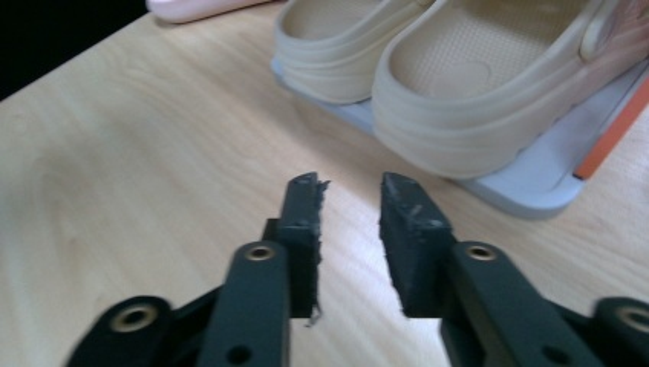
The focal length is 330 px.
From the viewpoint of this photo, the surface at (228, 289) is 6 centimeters away.
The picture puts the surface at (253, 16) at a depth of 36 centimeters.
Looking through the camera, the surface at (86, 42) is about 42 centimeters away.
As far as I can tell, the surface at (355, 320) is 17 centimeters from the camera.
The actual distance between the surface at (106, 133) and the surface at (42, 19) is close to 23 centimeters.
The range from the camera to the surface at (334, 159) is 23 centimeters.
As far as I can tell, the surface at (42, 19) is 39 centimeters from the camera.
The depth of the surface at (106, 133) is 30 centimeters.
